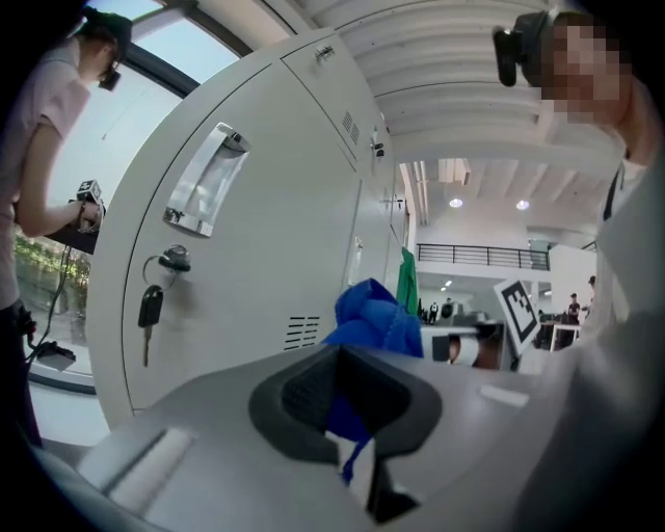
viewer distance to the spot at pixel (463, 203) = 4652 mm
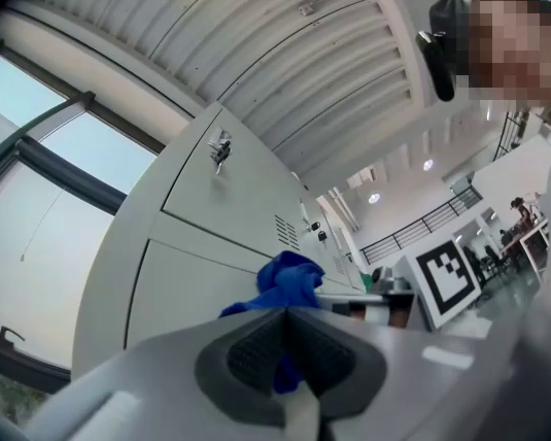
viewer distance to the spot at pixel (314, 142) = 1614 mm
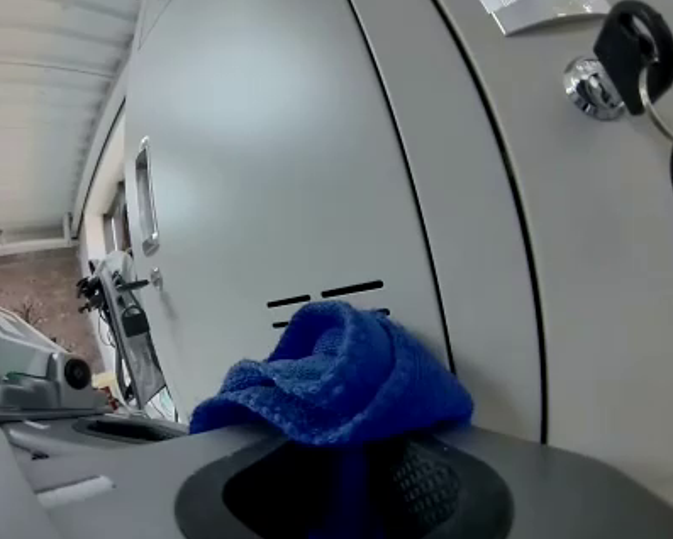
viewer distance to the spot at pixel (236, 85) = 131 mm
